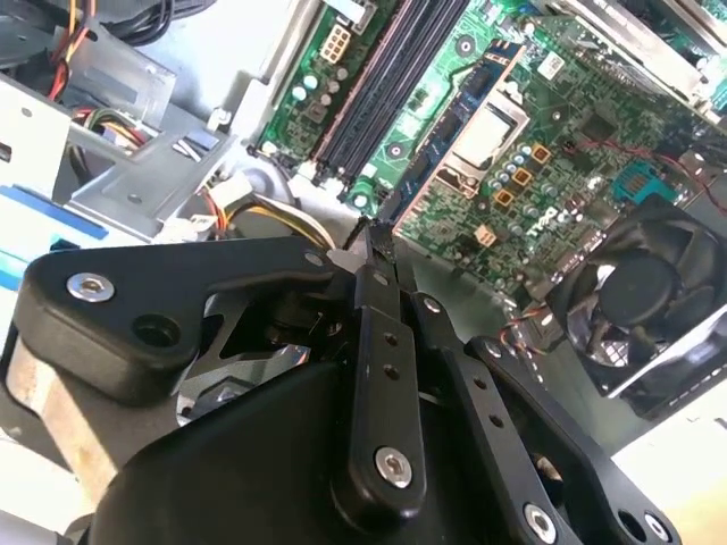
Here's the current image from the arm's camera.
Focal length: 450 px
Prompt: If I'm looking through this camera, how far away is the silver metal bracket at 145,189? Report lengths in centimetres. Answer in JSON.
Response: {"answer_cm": 20.5}

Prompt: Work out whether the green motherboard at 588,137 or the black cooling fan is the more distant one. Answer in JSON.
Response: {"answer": "green motherboard"}

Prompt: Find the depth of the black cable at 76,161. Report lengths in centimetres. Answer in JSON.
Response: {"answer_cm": 21.2}

